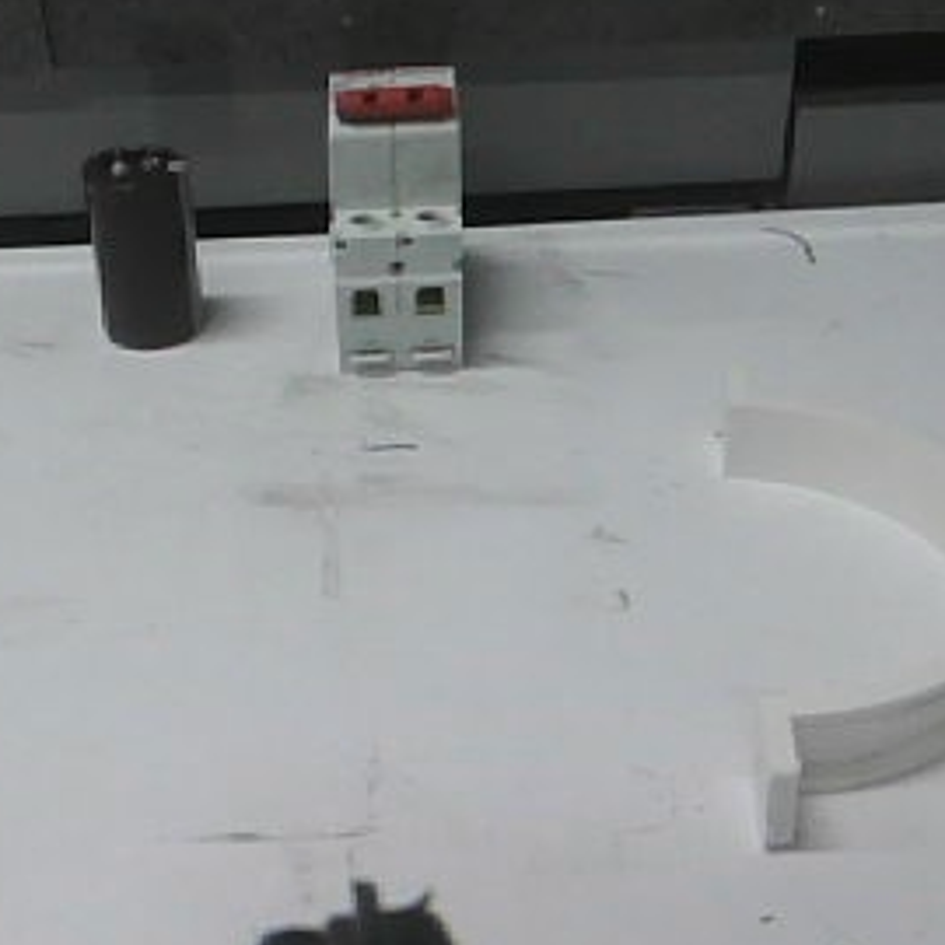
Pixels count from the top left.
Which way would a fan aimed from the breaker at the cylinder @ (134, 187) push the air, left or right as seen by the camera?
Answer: Left.
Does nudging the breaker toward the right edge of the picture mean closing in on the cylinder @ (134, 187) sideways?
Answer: No.
